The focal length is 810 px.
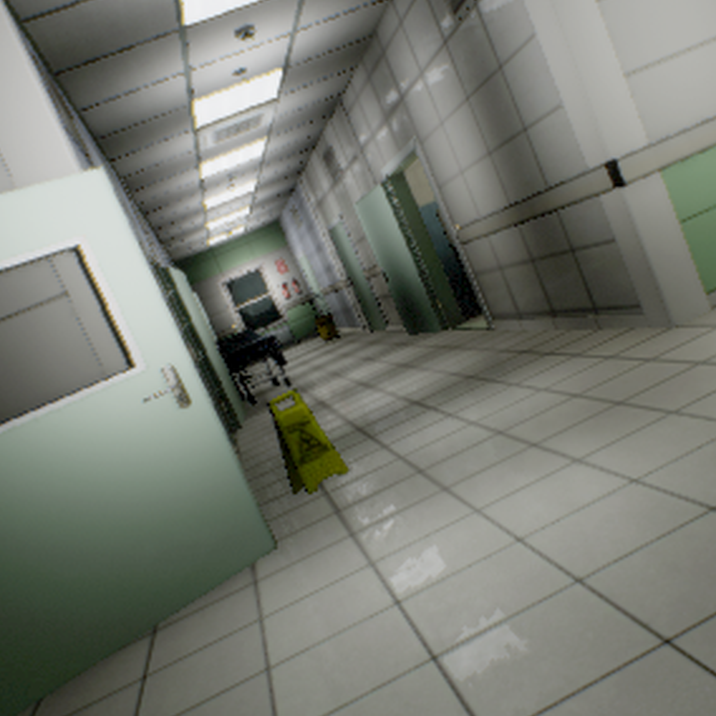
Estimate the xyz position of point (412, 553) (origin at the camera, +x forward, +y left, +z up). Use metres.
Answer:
(3.27, -0.23, -0.80)

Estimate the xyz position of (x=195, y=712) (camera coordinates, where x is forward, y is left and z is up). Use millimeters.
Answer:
(2716, 537, -1188)

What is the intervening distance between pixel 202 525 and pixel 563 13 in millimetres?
3714

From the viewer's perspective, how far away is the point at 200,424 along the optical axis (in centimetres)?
394

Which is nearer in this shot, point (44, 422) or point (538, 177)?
point (44, 422)

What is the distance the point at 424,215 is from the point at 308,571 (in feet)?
24.7

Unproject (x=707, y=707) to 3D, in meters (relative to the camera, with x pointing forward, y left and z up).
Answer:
(1.66, -0.74, -0.74)

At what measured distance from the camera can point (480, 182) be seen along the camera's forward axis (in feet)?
23.9

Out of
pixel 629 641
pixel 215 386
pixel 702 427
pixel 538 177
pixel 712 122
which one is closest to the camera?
pixel 629 641

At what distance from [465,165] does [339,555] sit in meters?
4.80

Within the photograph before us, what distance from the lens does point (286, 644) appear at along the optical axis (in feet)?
9.63

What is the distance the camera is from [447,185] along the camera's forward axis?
8145mm

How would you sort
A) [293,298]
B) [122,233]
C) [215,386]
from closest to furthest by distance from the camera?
1. [122,233]
2. [215,386]
3. [293,298]

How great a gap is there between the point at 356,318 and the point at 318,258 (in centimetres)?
213

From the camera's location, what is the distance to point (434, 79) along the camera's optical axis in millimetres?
7281

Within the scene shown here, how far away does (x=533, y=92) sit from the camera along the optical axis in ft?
18.6

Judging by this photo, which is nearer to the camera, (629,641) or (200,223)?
(629,641)

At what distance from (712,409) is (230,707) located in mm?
2263

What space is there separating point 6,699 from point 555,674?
2405mm

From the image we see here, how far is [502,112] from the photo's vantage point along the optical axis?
625cm

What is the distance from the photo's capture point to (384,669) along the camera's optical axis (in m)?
2.43

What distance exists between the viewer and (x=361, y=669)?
8.19 feet

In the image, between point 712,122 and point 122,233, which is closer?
point 122,233
